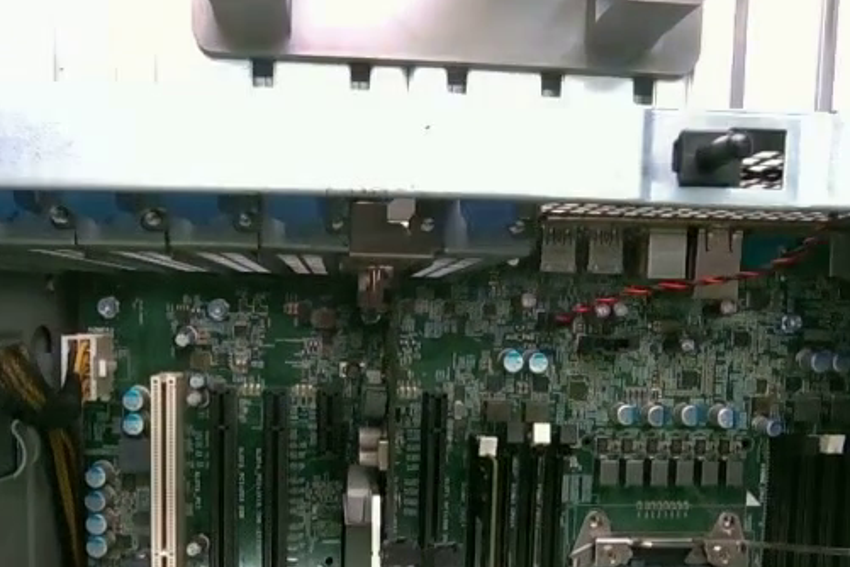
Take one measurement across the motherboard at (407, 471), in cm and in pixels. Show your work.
Actual size ≈ 27.2 cm
Edge pixels: (86, 480), (771, 462)
Size in the image = √((771 - 86)² + (480 - 462)²) = 685 px
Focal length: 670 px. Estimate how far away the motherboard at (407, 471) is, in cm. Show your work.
Depth = focal length · actual size / size in the image = 670 · 27.2 / 685 = 26.6 cm
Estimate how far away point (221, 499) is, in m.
0.259
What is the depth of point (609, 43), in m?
0.270
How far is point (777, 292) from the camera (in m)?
0.268
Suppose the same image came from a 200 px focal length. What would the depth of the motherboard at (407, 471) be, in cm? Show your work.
Depth = focal length · actual size / size in the image = 200 · 27.2 / 685 = 7.9 cm
